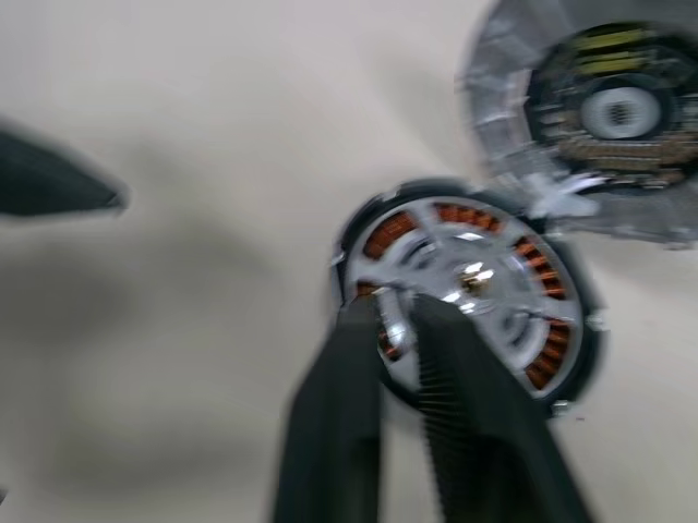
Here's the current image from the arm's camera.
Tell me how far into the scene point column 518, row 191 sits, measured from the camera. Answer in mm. about 154 millimeters
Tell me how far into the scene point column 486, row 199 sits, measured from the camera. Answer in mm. about 160 millimeters
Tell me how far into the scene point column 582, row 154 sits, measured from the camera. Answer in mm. about 135 millimeters
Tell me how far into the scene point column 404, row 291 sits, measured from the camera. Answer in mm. about 138 millimeters
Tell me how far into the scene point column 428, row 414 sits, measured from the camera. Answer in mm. about 80 millimeters
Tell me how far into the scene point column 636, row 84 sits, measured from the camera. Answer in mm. about 114 millimeters
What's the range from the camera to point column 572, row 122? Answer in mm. about 129 millimeters
